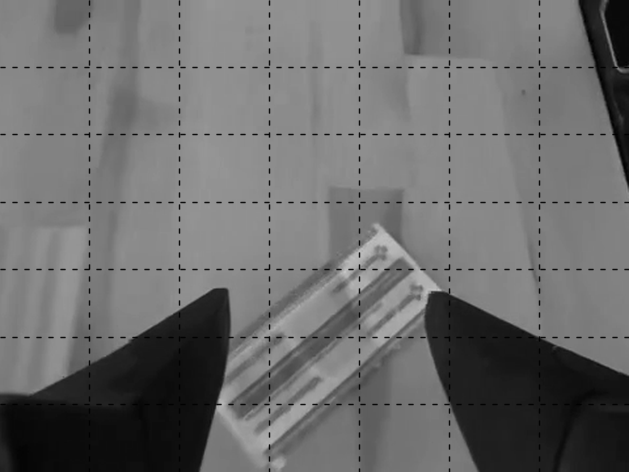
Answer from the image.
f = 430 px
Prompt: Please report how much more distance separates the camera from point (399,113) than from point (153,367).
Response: Around 12.6 centimetres, I think.

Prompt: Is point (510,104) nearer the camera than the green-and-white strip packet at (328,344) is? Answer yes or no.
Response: no

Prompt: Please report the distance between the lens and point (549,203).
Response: Point (549,203) sits about 18.2 centimetres away.

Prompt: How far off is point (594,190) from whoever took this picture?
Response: About 18.6 centimetres.

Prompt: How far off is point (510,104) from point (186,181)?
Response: It comes to 14.8 centimetres.

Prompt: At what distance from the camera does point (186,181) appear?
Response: It's roughly 17.0 centimetres from the lens.

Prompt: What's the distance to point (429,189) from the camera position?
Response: Its depth is about 17.9 centimetres.

